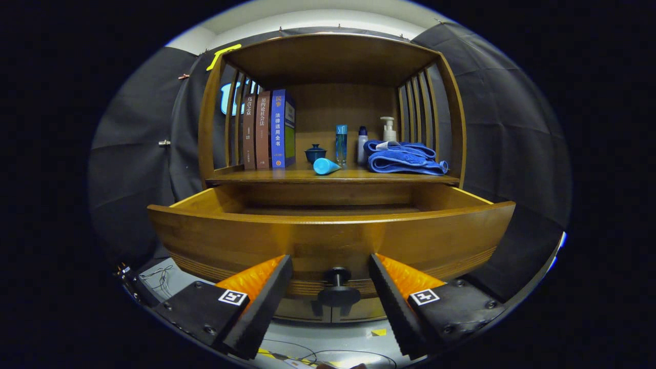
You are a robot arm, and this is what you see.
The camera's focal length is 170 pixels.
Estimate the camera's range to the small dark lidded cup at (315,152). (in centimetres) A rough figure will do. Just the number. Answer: 50
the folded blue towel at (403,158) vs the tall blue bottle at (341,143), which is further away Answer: tall blue bottle
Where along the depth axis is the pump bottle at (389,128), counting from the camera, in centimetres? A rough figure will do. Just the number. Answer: 50
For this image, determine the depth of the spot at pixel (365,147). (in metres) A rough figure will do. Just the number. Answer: 0.39
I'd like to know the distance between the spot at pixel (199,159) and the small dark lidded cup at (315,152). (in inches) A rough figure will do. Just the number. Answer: 13
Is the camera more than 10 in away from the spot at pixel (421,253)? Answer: no
